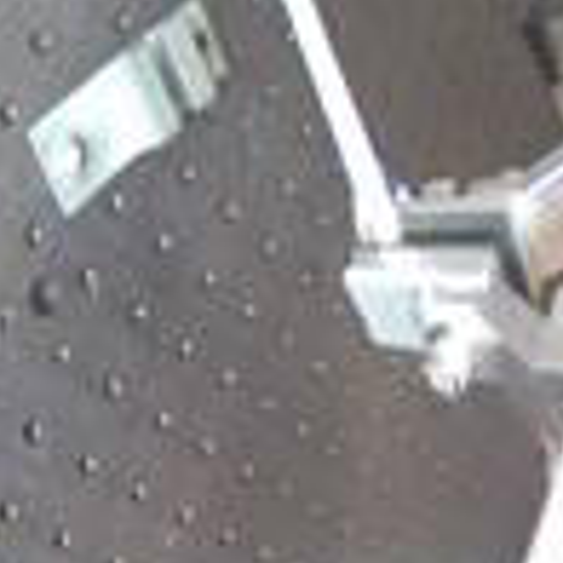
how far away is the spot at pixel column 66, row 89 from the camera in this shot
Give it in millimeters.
Around 222 millimeters.
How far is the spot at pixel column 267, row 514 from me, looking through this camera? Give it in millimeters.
Around 286 millimeters.
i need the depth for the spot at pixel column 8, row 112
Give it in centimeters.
Around 20.7 centimeters.
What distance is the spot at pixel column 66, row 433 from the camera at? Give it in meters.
Around 0.223 meters.
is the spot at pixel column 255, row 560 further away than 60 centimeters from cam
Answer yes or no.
No.
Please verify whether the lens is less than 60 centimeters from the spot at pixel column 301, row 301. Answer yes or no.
Yes.
